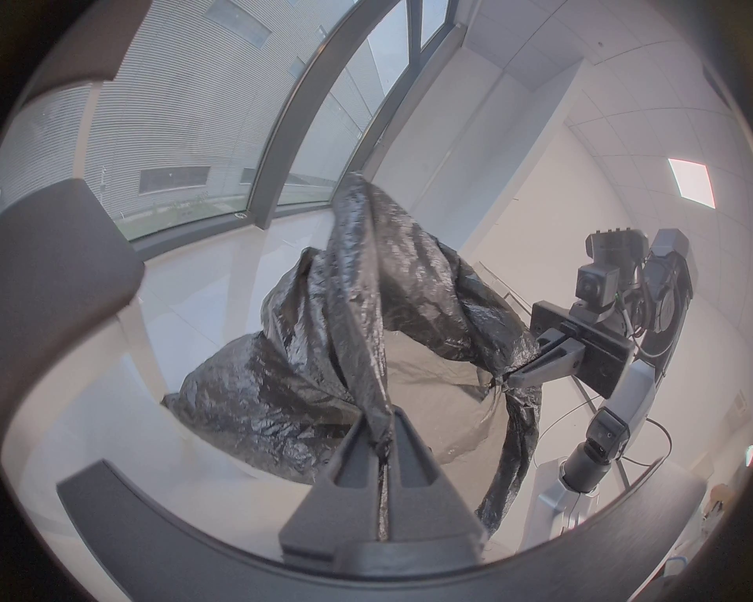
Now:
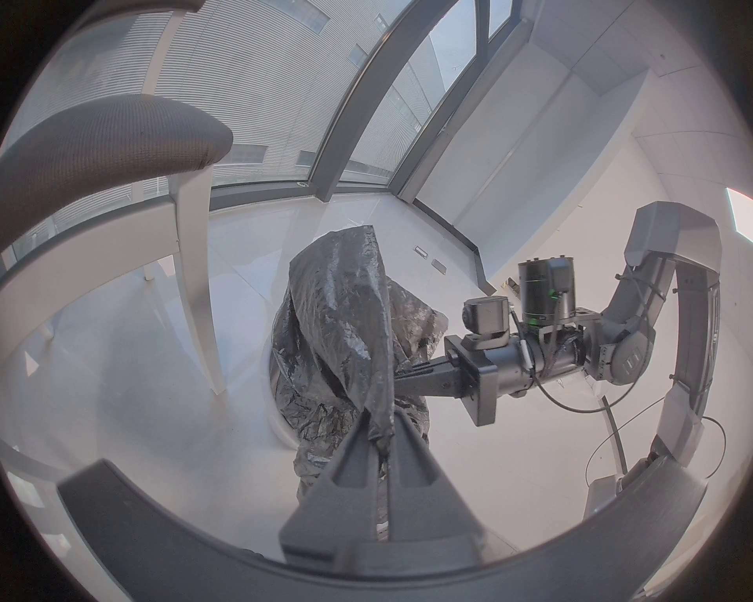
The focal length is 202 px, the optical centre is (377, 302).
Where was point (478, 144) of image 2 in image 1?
[414, 150]
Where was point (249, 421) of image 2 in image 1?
[219, 458]
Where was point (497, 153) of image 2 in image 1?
[433, 158]
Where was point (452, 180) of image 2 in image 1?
[392, 188]
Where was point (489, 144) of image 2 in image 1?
[425, 149]
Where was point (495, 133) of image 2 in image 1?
[430, 138]
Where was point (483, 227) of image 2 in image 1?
[426, 230]
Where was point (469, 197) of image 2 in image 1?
[410, 203]
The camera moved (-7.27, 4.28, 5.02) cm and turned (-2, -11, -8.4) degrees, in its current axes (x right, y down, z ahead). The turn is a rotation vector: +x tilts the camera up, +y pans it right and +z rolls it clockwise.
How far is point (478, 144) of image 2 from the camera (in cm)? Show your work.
In image 1: (414, 150)
Lens distortion: too large to triangulate
Depth ≈ 182.4 cm
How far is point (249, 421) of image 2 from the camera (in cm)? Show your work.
In image 1: (219, 458)
Lens distortion: too large to triangulate
Depth ≈ 31.9 cm
